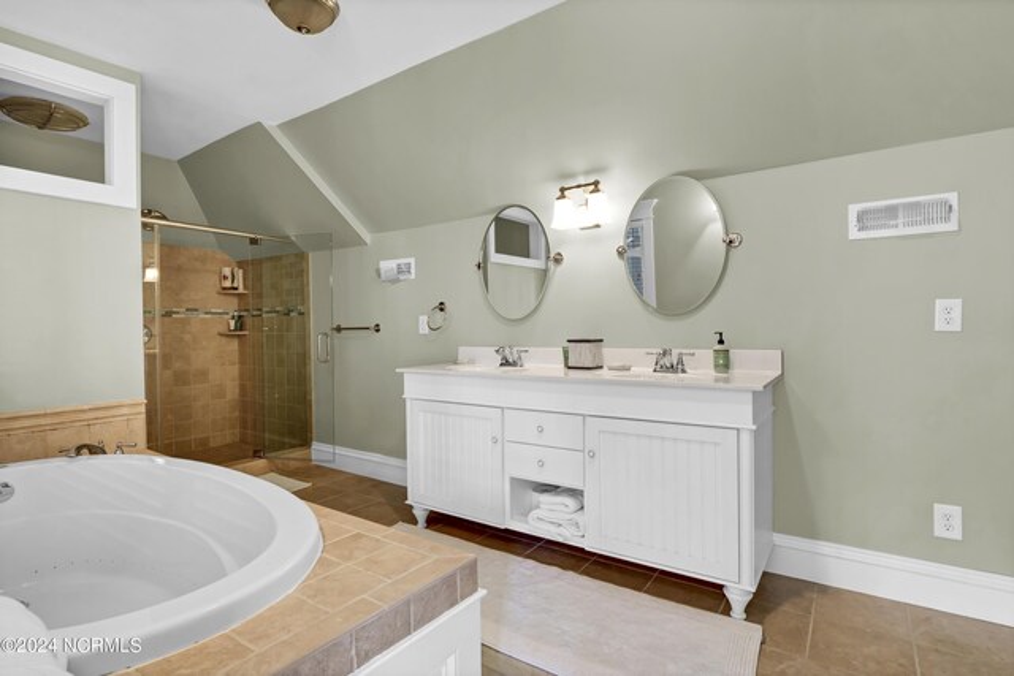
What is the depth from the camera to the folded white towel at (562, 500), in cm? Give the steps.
Opposite edges: (534, 496), (583, 503)
Physical span across the line of sight ≈ 22.1 cm
Apparent span = sqrt((583 - 534)^2 + (503 - 496)^2) = 49 px
Focal length ≈ 510 px
Depth = focal length * physical span / apparent span = 510 * 22.1 / 49 = 230.0 cm
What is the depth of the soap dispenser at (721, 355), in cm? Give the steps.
Opposite edges: (721, 331), (721, 374)
Physical span across the line of sight ≈ 18.5 cm
Apparent span = 374 - 331 = 43 px
Depth = focal length * physical span / apparent span = 510 * 18.5 / 43 = 219.4 cm
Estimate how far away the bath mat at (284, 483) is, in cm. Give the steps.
Opposite edges: (260, 475), (305, 488)
Physical span across the line of sight ≈ 32.8 cm
Apparent span = sqrt((305 - 260)^2 + (488 - 475)^2) = 47 px
Depth = focal length * physical span / apparent span = 510 * 32.8 / 47 = 355.9 cm
